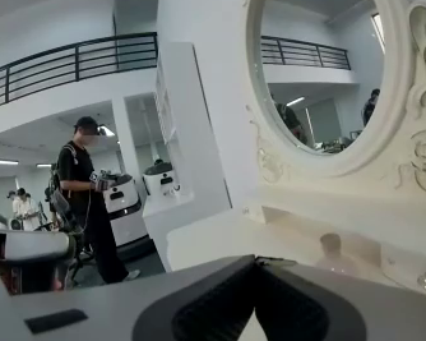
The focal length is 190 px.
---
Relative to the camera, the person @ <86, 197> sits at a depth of 1.65 m.
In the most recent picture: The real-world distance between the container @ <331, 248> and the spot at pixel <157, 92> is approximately 2.08 m.
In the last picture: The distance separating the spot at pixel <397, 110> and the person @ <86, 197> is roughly 2.06 m.
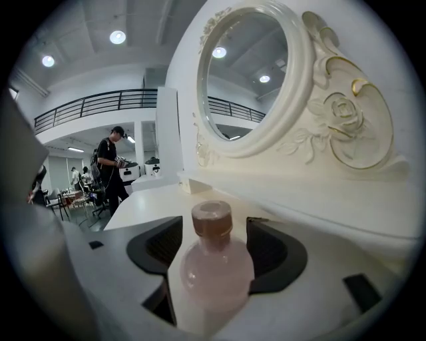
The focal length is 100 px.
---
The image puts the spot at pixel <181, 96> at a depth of 0.93 m.
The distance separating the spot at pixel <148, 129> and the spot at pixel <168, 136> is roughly 3.18 m.
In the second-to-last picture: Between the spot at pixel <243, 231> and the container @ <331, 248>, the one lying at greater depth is the spot at pixel <243, 231>.
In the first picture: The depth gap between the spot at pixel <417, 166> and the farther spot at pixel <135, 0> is 3.56 m.
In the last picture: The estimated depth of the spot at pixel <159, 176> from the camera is 1.19 m.
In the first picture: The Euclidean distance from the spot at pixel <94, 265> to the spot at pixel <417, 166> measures 3.19 m.
